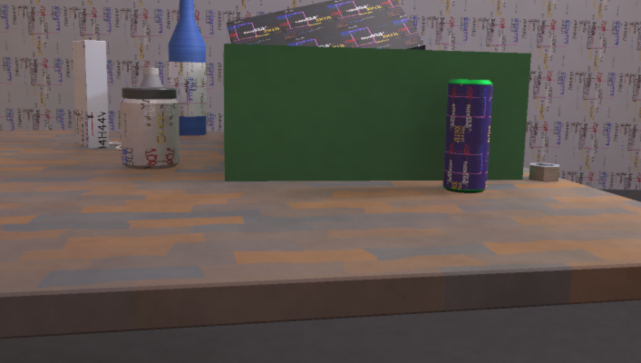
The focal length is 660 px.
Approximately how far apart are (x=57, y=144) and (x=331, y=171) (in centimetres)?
58.0

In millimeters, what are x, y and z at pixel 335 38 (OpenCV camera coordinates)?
(24, -238, 1104)

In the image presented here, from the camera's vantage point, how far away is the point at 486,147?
78.5cm

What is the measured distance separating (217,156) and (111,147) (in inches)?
8.50

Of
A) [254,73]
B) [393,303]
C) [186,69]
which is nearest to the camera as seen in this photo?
[393,303]

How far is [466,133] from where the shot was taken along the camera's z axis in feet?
2.542

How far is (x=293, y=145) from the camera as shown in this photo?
33.23 inches

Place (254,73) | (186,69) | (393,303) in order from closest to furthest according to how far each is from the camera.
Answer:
(393,303) < (254,73) < (186,69)

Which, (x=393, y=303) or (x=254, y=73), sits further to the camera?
(x=254, y=73)

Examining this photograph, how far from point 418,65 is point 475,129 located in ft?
0.423

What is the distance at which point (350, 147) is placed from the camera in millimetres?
855

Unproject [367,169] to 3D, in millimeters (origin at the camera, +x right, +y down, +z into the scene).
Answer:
(62, -16, 863)

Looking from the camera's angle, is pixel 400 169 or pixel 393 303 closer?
pixel 393 303

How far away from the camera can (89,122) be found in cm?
112.9

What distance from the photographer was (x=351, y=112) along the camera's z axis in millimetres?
848

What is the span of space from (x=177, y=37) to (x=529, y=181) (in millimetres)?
799

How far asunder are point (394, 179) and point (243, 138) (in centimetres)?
20.4

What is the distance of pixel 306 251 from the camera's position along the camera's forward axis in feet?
1.715

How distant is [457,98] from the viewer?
2.542 feet

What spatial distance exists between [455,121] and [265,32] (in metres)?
0.476

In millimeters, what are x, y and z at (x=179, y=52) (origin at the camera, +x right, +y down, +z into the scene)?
(-285, -262, 1355)

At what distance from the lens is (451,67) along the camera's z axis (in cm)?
85.7
